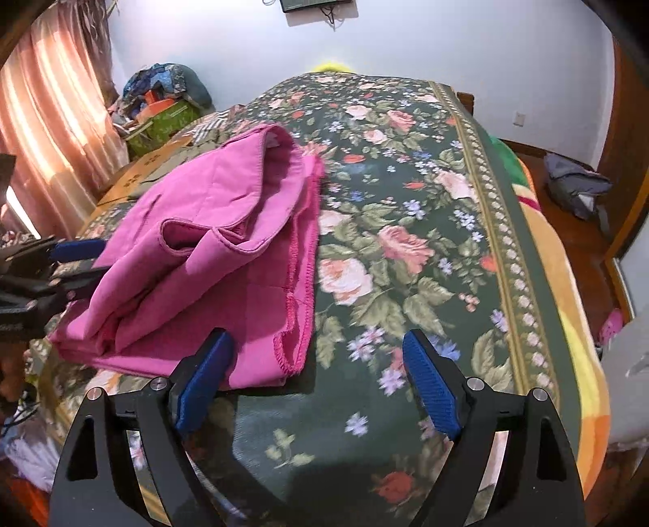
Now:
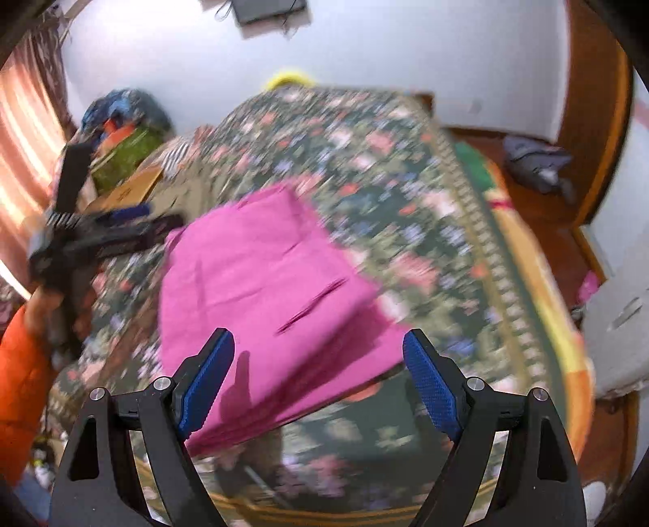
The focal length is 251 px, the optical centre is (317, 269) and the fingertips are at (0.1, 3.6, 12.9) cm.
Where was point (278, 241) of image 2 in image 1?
[234, 186]
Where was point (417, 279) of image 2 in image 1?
[408, 253]
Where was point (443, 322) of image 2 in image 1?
[433, 311]
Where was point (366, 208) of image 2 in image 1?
[369, 177]
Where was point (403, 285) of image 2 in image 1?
[387, 256]
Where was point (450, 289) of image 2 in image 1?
[452, 276]
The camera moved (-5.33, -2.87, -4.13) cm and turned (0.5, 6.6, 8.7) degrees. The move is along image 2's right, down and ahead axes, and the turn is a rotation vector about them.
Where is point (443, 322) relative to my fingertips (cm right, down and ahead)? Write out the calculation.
Match in image 1: (433, 311)
Lens distortion: too large to triangulate
Depth by eye ~ 20.1 cm
Right of the camera ~ 11.3 cm
Down from the camera ~ 4.8 cm
Offset = (right, down, depth) - fingertips = (11.3, 4.8, 20.1) - (0.1, 3.6, 12.9) = (11.2, 1.2, 7.2) cm
Between the fingers? no
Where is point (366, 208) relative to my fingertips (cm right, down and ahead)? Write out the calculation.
Match in image 1: (369, 177)
Lens distortion: small
Corrected for the turn = (369, 177) rotated by (-0.5, -6.6, -8.7) degrees = (325, 176)
Disparity in x = 325 - 366 = -41 px
Pixels from centre = 325 - 317 = 8 px
Depth = (focal length * move right - pixels from centre * move ahead) / disparity = (251 * (-5.33) - 8 * (-4.13)) / (-41) = (-1337.83 - (-33.04)) / (-41) = -1304.79 / (-41) = 31.8 cm
Right of the camera ~ 6.5 cm
Down from the camera ~ -8.0 cm
Offset = (right, down, depth) - fingertips = (6.5, -8.0, 31.8) - (0.1, 3.6, 12.9) = (6.4, -11.6, 18.9) cm
Between the fingers? no
